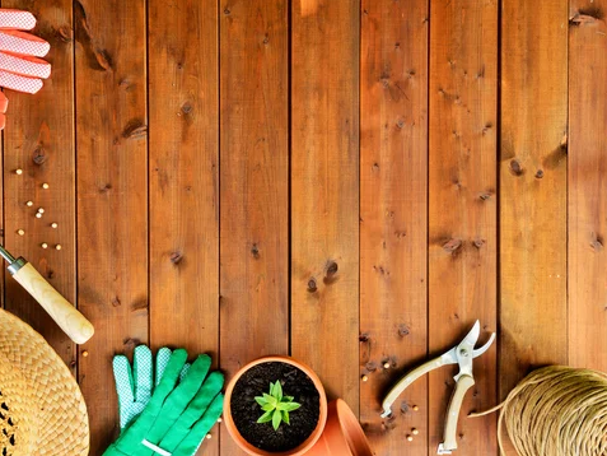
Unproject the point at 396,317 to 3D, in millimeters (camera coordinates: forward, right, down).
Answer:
(1113, 170, 165)

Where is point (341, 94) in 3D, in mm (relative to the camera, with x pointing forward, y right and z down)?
(1101, 69, -242)

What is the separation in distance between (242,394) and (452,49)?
72cm

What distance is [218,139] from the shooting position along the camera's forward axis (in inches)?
42.7

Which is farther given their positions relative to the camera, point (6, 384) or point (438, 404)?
point (438, 404)

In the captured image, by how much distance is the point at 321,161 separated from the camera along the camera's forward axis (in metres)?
1.10

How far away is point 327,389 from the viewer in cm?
111

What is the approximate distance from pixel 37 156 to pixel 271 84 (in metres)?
0.44

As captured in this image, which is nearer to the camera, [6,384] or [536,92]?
[6,384]

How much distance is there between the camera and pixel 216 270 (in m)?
1.09

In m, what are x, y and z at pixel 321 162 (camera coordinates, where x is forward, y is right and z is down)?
(1.10, 0.03, -0.12)

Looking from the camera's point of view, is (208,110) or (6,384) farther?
(208,110)

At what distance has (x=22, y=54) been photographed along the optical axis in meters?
1.03

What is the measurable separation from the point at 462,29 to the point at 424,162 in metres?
0.25

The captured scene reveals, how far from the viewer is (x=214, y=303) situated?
109cm

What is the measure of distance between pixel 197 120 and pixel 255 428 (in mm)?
548

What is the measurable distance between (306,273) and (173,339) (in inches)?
10.6

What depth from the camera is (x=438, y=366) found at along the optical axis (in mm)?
1084

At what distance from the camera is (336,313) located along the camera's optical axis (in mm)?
1106

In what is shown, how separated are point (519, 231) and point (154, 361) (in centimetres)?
71

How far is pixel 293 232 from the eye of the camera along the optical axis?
43.2 inches
